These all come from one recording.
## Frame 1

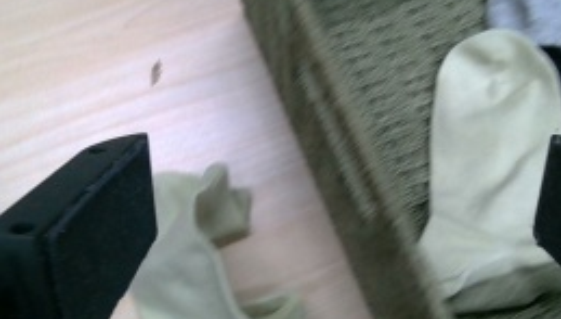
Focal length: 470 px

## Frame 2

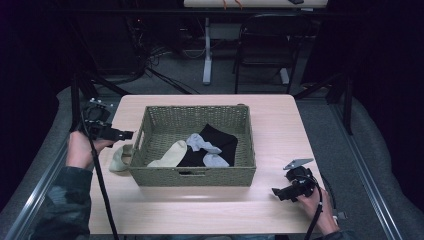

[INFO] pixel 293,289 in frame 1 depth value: 268 millimeters.
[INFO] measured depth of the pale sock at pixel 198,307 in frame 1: 252 millimeters.
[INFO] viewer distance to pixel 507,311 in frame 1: 257 millimeters.
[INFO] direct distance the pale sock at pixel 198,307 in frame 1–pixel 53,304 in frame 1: 192 millimeters.
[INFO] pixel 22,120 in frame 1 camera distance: 297 millimeters.
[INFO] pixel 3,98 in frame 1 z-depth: 301 millimeters.
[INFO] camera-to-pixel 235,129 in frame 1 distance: 294 millimeters.
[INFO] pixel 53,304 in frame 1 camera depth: 69 millimeters.
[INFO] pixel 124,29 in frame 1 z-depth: 314 millimeters.
